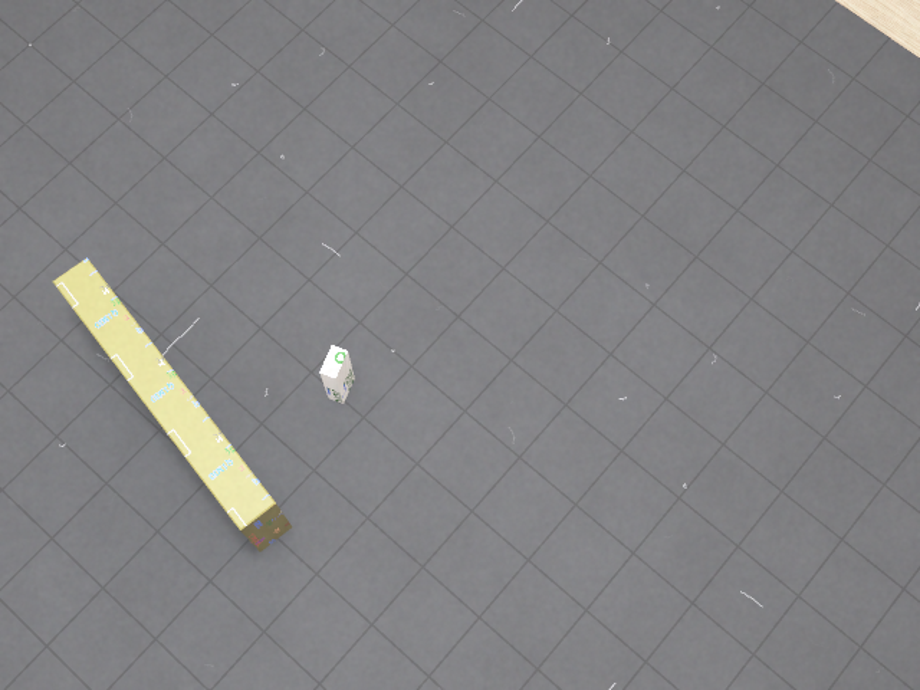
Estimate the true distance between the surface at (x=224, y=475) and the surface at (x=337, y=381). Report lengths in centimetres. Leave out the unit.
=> 8.3
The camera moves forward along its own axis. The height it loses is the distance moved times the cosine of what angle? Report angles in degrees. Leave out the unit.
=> 19
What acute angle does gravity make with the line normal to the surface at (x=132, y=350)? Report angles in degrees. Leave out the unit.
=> 0
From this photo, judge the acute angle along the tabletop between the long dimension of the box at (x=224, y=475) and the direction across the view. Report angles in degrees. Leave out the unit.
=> 51
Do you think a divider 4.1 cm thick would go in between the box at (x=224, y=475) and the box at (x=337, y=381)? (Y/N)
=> Y
